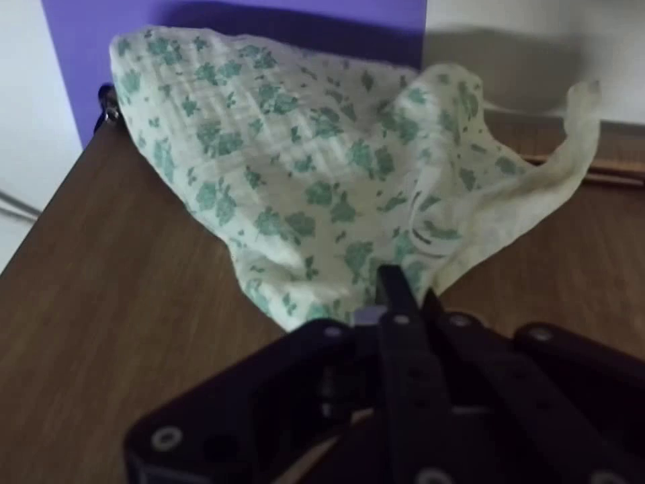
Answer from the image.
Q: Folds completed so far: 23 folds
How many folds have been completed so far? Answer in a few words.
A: 23 folds
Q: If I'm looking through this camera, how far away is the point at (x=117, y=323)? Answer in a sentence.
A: The distance from the camera to the point at (x=117, y=323) is 243 mm.
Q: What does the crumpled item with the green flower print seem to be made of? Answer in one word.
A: fabric
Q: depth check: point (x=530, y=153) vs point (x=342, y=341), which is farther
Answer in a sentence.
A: Checking point (x=530, y=153) against point (x=342, y=341), the farther from the camera turns out to be point (x=530, y=153).
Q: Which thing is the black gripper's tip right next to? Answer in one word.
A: cloth
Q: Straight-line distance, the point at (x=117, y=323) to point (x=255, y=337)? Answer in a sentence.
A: The 3D distance between the point at (x=117, y=323) and point (x=255, y=337) comes to 69 mm.
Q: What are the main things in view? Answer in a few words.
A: floral cloth, brown surface, black gripper
